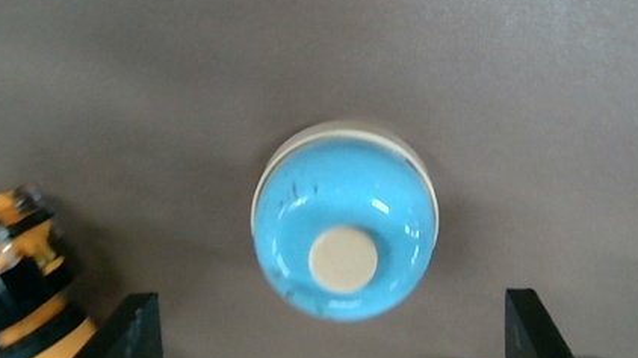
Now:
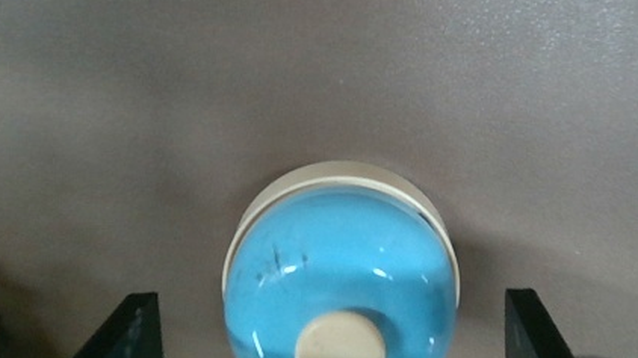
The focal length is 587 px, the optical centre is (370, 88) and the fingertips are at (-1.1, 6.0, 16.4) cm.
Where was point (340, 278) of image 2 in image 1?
[343, 203]
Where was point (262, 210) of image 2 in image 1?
[282, 158]
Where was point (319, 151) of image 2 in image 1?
[327, 113]
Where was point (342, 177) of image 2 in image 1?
[345, 131]
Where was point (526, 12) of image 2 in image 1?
[490, 0]
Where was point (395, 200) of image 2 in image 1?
[387, 148]
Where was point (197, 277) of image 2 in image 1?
[230, 215]
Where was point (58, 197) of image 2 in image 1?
[115, 153]
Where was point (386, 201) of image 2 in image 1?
[379, 149]
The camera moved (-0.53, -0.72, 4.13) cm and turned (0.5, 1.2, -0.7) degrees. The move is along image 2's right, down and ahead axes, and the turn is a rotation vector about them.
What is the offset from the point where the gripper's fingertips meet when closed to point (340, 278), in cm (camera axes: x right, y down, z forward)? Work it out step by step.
In image 1: (343, 203)
Lens distortion: small
Corrected for the turn = (343, 203) rotated by (-0.5, -1.2, 0.7) degrees = (329, 208)
Shift in y = 208 − 278 = -70 px
Pixels from centre = 208 − 88 = 120 px
Depth = (focal length × move down − pixels from centre × move ahead) / shift = (587 × (-0.72) − 120 × 4.13) / (-70) = (-422.64 − 495.6) / (-70) = -918.24 / (-70) = 13.1 cm
Right of the camera = (x − centre x) × depth / focal length = (340 − 370) × 13.1 / 587 = -0.7 cm
Down from the camera = (y − centre y) × depth / focal length = (278 − 88) × 13.1 / 587 = 4.2 cm
From the fingertips = (right, down, depth) − fingertips = (-0.7, 4.2, 13.1) − (-1.1, 6.0, 16.4) = (0.4, -1.8, -3.3) cm
Between the fingers? no
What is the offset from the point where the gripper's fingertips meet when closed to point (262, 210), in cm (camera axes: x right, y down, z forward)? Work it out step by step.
In image 1: (282, 158)
Lens distortion: small
Corrected for the turn = (282, 158) rotated by (-0.5, -1.2, 0.7) degrees = (268, 162)
Shift in y = 162 − 210 = -48 px
Pixels from centre = 162 − 88 = 74 px
Depth = (focal length × move down − pixels from centre × move ahead) / shift = (587 × (-0.72) − 74 × 4.13) / (-48) = (-422.64 − 305.62) / (-48) = -728.26 / (-48) = 15.2 cm
Right of the camera = (x − centre x) × depth / focal length = (262 − 370) × 15.2 / 587 = -2.8 cm
Down from the camera = (y − centre y) × depth / focal length = (210 − 88) × 15.2 / 587 = 3.2 cm
From the fingertips = (right, down, depth) − fingertips = (-2.8, 3.2, 15.2) − (-1.1, 6.0, 16.4) = (-1.7, -2.8, -1.2) cm
Between the fingers? no
